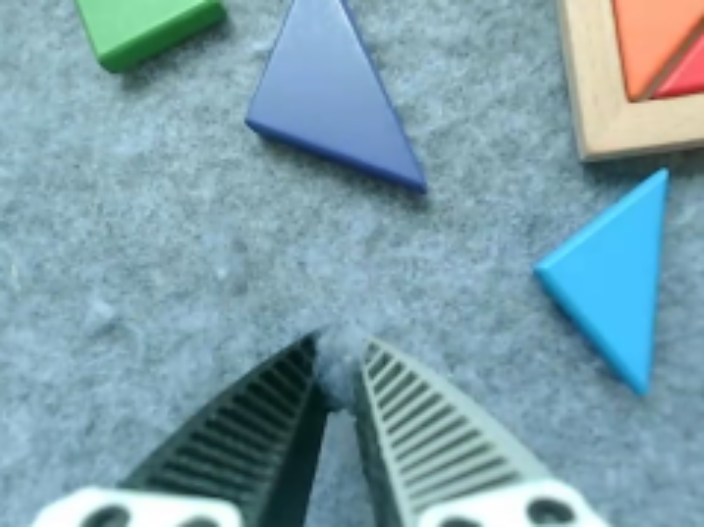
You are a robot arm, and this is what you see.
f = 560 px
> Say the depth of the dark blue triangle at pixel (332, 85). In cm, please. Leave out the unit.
13.1
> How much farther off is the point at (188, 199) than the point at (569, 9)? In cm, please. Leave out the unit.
2.2
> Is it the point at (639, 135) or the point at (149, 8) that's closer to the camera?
point at (639, 135)
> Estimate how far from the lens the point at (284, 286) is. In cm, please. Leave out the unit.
13.8
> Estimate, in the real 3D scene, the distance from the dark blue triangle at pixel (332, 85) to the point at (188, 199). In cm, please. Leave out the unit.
4.7
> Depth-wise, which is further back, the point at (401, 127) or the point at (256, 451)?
point at (401, 127)
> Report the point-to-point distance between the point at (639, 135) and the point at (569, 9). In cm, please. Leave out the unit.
3.2
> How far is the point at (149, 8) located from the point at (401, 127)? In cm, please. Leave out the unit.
7.1
